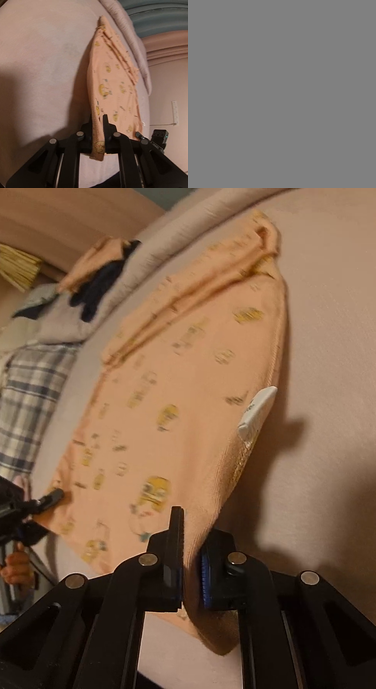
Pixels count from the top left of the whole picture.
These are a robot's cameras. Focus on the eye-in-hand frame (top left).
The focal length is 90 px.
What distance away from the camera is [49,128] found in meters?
0.09

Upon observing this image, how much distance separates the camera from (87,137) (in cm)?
8.6

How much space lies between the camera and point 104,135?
86 mm

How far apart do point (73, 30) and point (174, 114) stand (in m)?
1.52

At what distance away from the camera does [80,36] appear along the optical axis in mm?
156

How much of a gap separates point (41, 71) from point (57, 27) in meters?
0.09

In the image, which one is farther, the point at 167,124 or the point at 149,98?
the point at 149,98

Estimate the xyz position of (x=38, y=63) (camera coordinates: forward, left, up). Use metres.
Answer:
(0.089, 0.069, 0.037)

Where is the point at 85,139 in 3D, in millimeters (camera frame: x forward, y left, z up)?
(84, 9, -47)

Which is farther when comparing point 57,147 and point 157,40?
point 157,40

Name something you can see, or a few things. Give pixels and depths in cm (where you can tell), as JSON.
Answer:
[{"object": "pale bed sheet", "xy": [35, 57], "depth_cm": 8.6}, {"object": "rolled pale duvet", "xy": [136, 47], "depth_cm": 56.4}, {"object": "power strip", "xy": [175, 112]}, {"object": "small peach garment", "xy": [112, 81]}]

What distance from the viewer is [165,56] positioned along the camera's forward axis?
115.1 cm

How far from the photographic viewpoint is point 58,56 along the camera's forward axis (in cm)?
11.4

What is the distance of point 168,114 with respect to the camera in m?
0.98

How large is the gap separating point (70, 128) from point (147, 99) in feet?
3.42

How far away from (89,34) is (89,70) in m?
0.12

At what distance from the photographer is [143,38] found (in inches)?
40.75

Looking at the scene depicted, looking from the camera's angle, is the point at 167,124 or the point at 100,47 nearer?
the point at 100,47
